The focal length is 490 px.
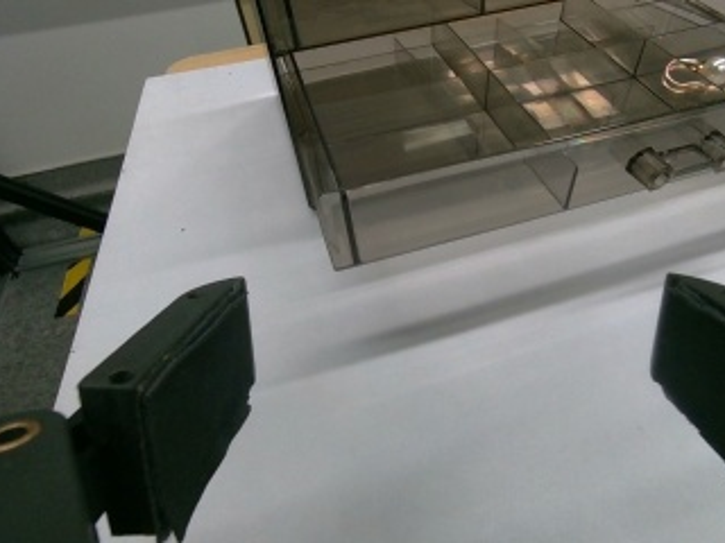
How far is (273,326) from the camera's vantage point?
0.606 feet

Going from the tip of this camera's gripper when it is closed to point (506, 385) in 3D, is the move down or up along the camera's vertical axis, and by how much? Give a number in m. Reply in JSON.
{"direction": "down", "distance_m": 0.029}

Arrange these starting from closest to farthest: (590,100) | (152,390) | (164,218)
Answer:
1. (152,390)
2. (590,100)
3. (164,218)

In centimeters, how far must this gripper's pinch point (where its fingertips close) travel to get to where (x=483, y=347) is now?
6.0

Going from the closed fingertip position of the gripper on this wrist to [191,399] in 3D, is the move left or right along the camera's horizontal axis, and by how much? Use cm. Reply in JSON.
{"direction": "left", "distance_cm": 4.3}

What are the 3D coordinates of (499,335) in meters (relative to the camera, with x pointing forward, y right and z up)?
(0.167, 0.047, -0.022)

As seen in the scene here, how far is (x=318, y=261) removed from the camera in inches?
8.11

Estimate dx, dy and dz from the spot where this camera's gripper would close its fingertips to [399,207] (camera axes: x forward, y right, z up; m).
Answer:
(0.030, -0.007, 0.026)

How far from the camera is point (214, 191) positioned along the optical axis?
25.1 cm

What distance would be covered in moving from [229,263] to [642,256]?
166mm

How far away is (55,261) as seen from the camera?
3.926ft

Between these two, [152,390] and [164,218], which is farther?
[164,218]

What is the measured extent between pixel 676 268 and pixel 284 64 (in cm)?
16.4

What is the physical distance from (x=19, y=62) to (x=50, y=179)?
301mm

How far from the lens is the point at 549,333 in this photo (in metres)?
0.164

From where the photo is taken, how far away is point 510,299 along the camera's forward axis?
177mm

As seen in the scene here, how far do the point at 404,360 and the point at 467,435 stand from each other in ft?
0.110

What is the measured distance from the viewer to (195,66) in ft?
1.388

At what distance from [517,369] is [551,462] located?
0.032 metres

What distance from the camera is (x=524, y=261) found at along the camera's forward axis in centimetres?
19.0

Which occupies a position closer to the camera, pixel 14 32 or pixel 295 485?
pixel 295 485

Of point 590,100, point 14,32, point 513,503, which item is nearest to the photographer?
point 513,503

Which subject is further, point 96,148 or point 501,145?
point 96,148

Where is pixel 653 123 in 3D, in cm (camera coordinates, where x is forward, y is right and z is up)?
(14.3, 8.9, 4.5)

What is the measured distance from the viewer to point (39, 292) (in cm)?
113.0

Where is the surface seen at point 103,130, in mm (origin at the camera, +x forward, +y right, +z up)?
(1328, -672, 369)

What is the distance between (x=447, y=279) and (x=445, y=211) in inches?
1.82
